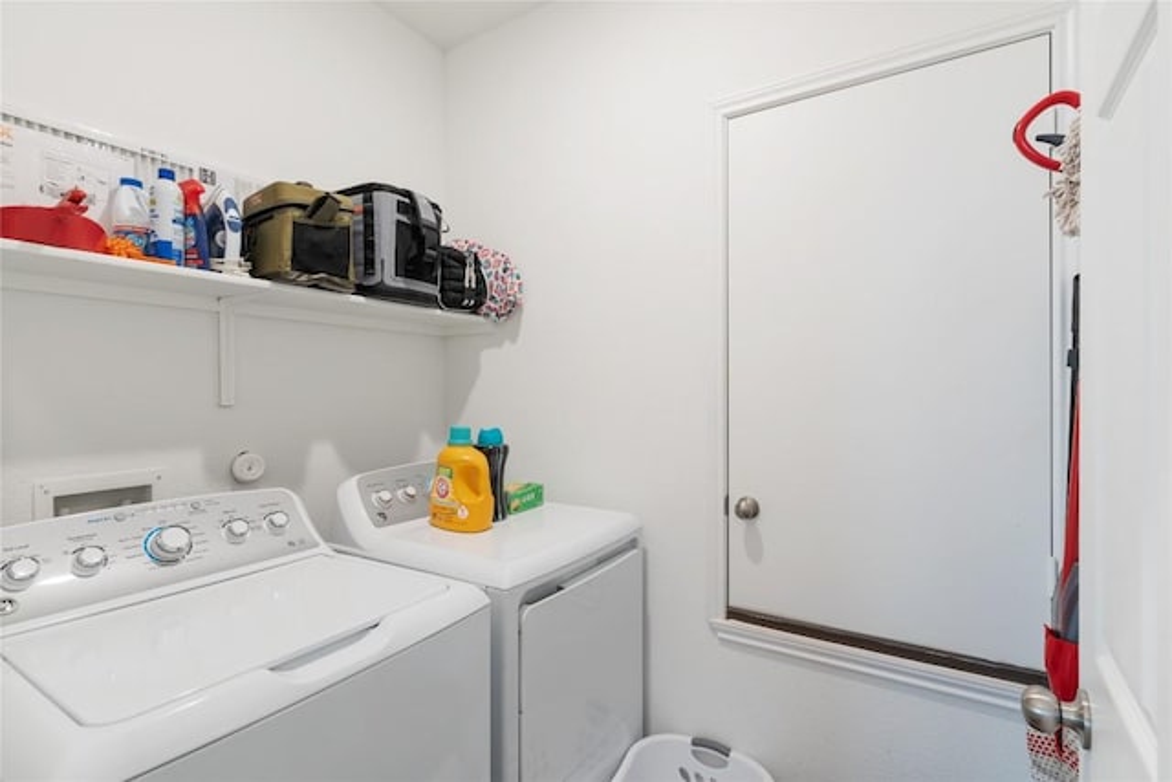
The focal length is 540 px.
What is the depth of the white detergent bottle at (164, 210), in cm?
124.4
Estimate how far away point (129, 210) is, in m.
1.218
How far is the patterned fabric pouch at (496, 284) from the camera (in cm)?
196.4
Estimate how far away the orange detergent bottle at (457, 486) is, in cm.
152.5
